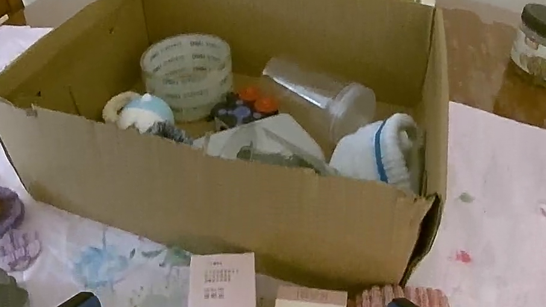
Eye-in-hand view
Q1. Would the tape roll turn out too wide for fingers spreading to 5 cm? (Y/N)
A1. Y

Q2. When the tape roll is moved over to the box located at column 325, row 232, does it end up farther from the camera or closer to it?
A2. Closer

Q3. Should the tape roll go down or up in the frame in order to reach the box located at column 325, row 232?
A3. Down

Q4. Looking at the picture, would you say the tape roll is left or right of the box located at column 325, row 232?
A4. Left

